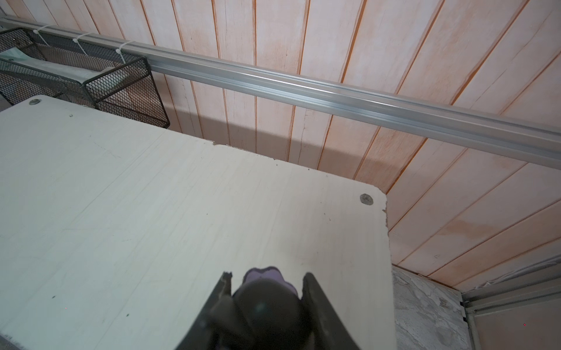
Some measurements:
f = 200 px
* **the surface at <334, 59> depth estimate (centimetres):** 28
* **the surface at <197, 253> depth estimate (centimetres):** 16
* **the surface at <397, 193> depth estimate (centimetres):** 38
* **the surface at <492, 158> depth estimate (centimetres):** 28
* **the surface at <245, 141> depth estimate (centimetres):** 45
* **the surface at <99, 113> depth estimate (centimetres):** 28
